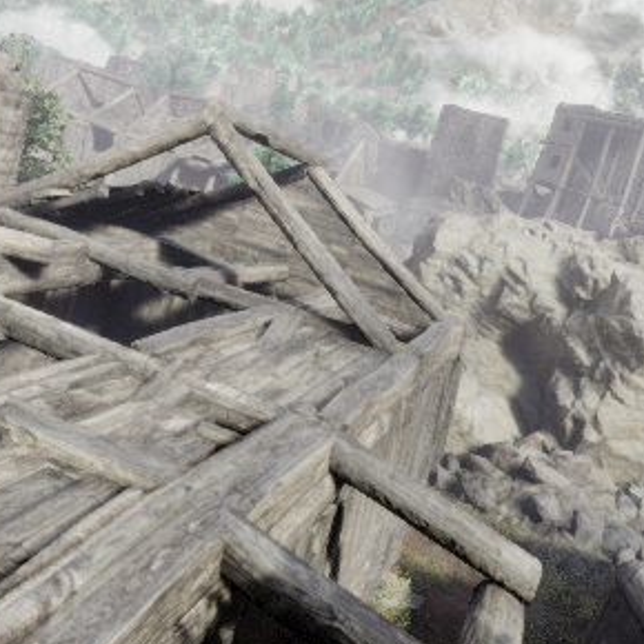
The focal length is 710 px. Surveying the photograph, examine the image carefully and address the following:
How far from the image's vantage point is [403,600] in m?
14.0

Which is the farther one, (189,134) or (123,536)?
(189,134)

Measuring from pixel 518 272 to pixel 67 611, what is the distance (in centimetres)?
2273

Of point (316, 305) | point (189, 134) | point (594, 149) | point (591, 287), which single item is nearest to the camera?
point (189, 134)

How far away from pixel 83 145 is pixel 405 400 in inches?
1536

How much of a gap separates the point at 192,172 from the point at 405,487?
3829 cm

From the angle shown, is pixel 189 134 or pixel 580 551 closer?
pixel 189 134

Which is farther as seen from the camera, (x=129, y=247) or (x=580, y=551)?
(x=580, y=551)

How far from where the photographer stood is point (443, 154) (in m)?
64.2

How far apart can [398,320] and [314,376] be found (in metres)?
7.13

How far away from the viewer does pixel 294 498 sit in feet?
22.0

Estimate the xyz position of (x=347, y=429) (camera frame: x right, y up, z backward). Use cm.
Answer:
(29, -116, -791)

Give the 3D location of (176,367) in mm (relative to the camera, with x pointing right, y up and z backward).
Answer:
(-1649, -495, -8127)

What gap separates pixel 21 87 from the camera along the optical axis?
1552cm

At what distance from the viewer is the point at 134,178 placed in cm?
4381

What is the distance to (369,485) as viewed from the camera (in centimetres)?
736

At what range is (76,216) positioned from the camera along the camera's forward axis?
16.1 metres

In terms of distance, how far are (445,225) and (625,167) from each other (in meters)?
28.4

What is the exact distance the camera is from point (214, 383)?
801cm

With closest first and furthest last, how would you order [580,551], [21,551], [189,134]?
1. [21,551]
2. [189,134]
3. [580,551]

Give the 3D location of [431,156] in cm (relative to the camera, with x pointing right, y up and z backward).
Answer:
(1014, 1535, -6448)

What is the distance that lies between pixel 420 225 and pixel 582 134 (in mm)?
13000

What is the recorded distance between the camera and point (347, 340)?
12.2 m
